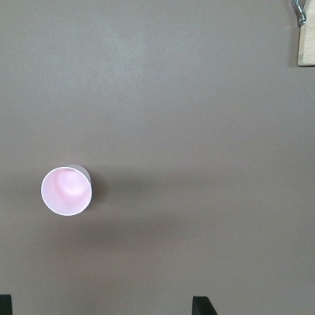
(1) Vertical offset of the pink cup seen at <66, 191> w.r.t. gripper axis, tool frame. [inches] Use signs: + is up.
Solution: 0.9
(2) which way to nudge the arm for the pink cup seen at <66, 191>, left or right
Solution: left
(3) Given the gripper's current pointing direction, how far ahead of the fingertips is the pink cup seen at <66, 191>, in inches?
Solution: 14.6
